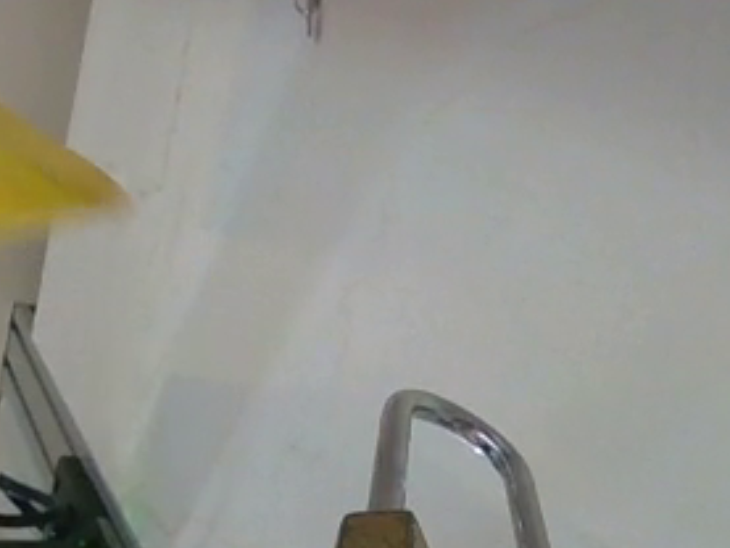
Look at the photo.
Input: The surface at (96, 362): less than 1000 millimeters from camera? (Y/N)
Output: Y
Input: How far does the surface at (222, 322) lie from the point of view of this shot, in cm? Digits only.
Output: 41.2
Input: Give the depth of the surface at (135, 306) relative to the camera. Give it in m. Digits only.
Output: 0.509
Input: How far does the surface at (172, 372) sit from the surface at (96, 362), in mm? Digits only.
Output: 120
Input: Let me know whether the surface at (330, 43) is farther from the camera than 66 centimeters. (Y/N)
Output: N
